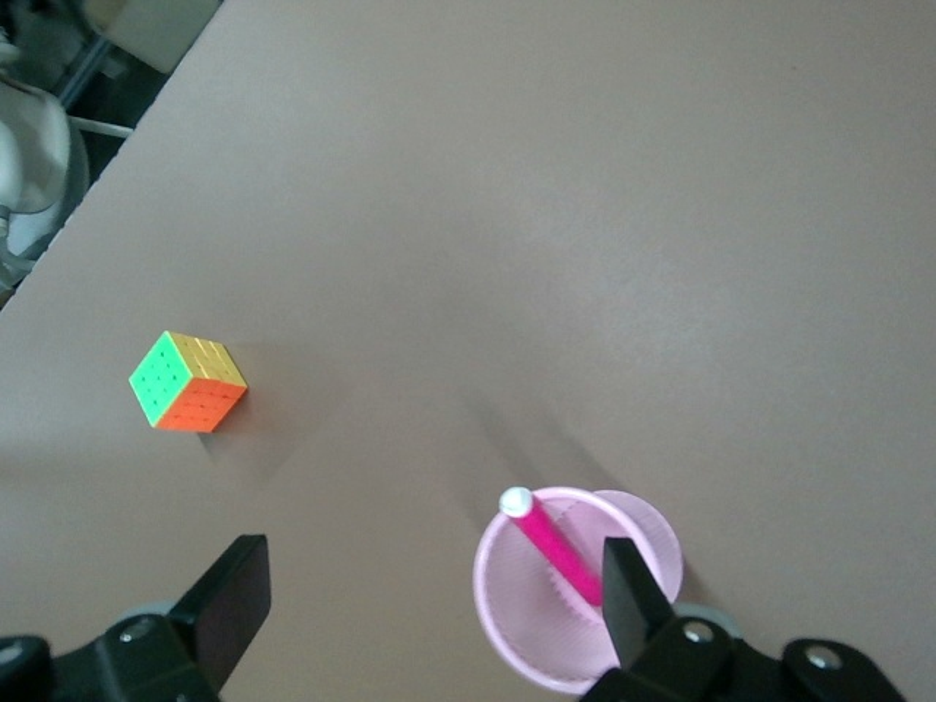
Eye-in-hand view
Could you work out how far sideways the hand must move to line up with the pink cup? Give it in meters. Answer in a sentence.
Lining my fingers up with the pink cup takes a sideways move of 0.050 meters right.
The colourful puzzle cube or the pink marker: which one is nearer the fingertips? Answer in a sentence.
Comparing the colourful puzzle cube with the pink marker, the fingertips are nearer to the pink marker.
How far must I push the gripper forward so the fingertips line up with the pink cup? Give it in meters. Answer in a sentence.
Counting only the direction the gripper points, the pink cup is ahead of the jaw tips by 0.133 meters.
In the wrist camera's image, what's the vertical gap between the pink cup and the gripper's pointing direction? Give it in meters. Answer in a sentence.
The up/down move of the end effector in its own frame that lines it up with the pink cup is 0.097 meters down.
